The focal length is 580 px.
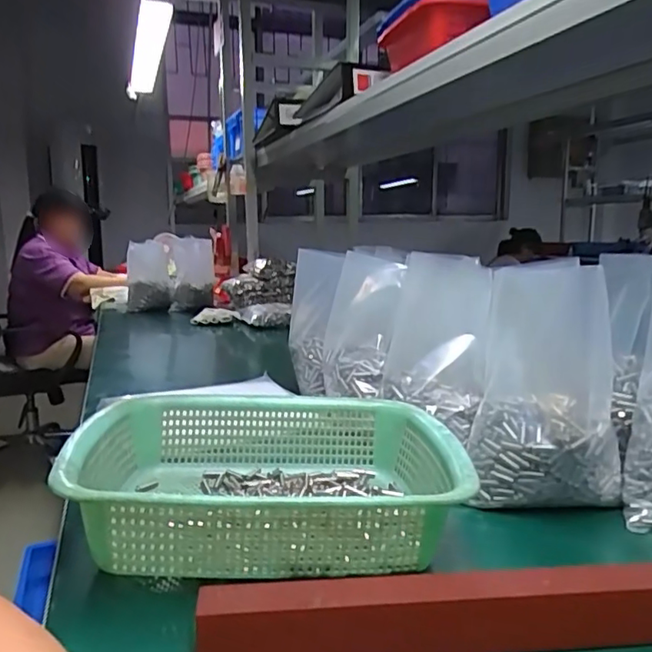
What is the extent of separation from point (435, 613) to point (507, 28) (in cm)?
58.2

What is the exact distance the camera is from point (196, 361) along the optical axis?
156.7 cm

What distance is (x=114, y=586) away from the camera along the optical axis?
405 millimetres

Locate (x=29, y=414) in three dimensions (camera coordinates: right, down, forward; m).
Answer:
(-1.211, 0.363, 2.354)

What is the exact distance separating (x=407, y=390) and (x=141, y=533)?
32.2 cm

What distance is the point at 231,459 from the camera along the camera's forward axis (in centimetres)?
56.7

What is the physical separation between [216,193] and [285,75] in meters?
0.84

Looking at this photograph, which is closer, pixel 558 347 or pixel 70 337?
pixel 558 347

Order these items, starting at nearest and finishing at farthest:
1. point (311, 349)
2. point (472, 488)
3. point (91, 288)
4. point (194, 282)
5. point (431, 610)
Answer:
point (431, 610)
point (472, 488)
point (311, 349)
point (194, 282)
point (91, 288)

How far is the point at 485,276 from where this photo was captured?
0.63 meters

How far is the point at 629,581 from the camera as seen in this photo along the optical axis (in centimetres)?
34.4

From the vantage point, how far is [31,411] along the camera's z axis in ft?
7.77

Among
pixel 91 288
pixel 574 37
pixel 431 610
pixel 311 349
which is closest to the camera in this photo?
pixel 431 610

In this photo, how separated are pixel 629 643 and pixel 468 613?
0.10m

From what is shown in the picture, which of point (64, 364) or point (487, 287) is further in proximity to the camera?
point (64, 364)

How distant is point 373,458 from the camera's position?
22.73 inches

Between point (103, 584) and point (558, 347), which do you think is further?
point (558, 347)

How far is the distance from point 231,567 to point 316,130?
3.376ft

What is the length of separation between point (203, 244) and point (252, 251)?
0.15 meters

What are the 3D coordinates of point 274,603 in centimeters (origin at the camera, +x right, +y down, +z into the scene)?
(-2.9, 15.4, 32.0)

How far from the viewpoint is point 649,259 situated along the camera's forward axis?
55.9 centimetres

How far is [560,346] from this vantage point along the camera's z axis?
59.3 cm

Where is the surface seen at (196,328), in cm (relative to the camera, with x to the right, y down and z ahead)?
(-34.3, 0.7, 152.6)
